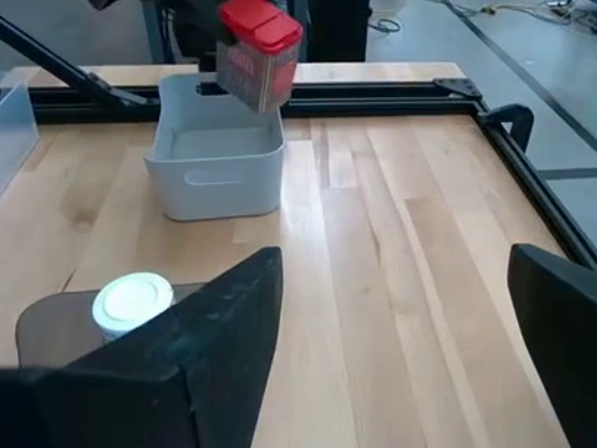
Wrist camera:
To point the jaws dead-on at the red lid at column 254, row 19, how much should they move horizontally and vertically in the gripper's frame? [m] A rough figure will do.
0.09 left and 0.05 up

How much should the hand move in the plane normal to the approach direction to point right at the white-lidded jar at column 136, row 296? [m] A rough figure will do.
0.13 left and 0.10 down

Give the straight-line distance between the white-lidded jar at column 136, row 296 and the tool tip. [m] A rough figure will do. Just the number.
0.22

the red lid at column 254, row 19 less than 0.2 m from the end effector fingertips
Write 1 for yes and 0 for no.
0

